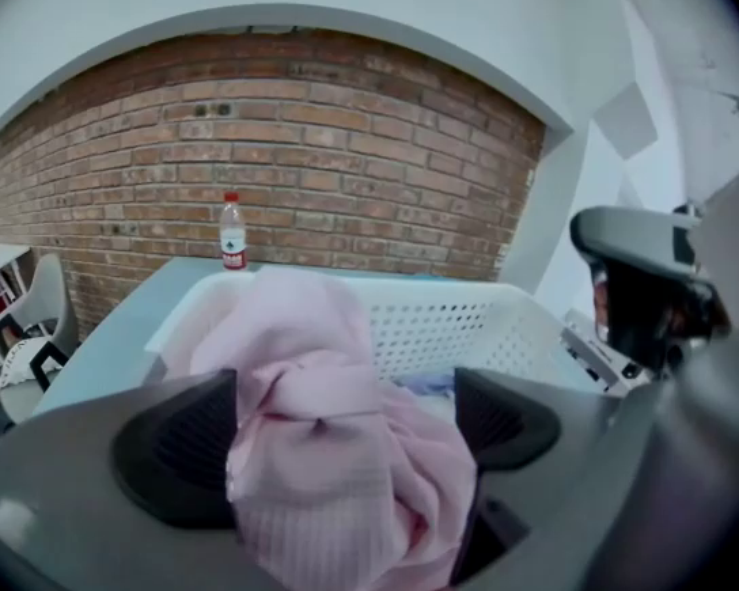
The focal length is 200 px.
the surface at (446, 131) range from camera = 0.481 metres
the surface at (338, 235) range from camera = 0.598 metres
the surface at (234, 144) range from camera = 0.384 metres
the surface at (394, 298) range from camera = 0.202 metres
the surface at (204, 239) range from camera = 0.502 metres
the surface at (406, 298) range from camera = 0.207 metres
